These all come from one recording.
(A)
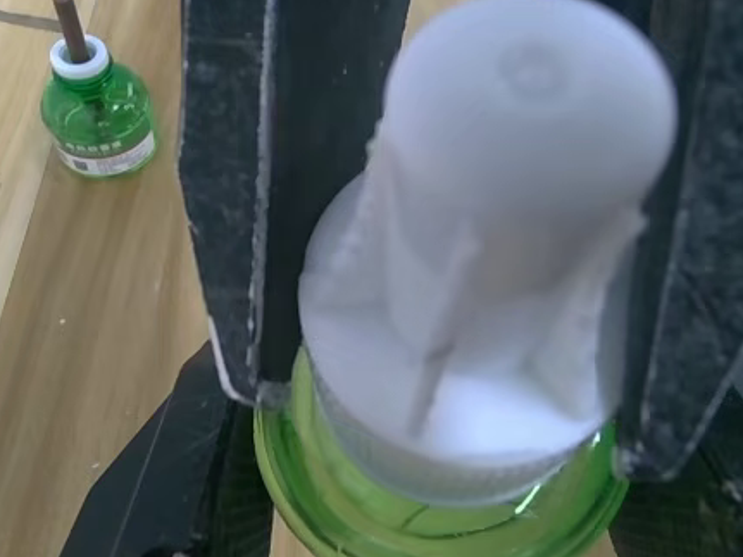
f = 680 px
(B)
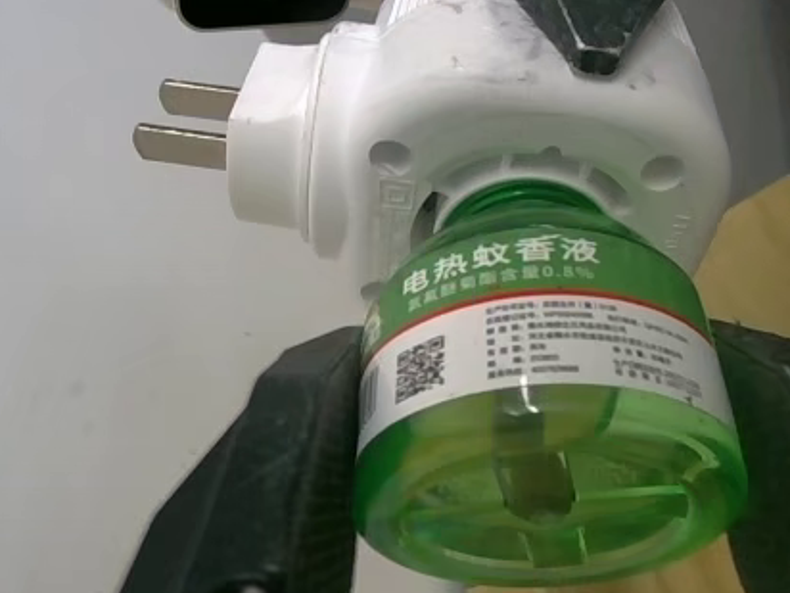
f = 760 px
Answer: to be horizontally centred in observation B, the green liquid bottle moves left.
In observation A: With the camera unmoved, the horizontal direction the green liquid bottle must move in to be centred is right.
